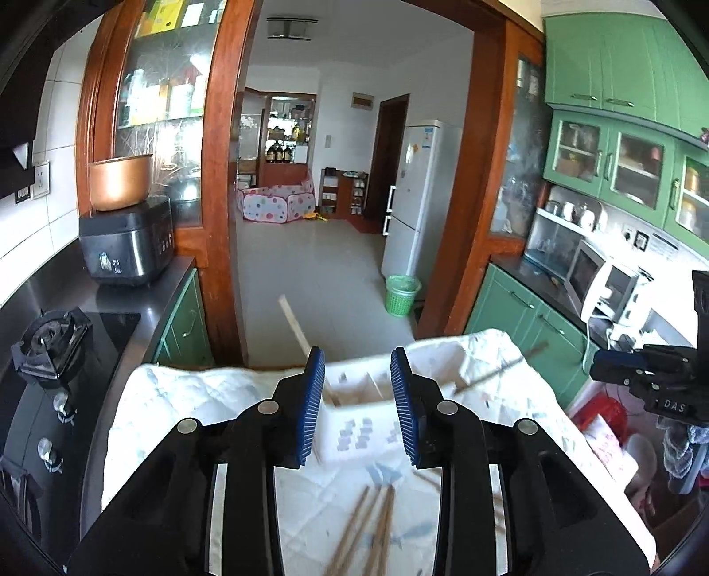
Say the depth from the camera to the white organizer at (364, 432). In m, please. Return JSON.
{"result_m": 0.27}

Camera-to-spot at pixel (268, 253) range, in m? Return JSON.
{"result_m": 2.82}

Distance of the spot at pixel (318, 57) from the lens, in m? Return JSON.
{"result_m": 3.19}

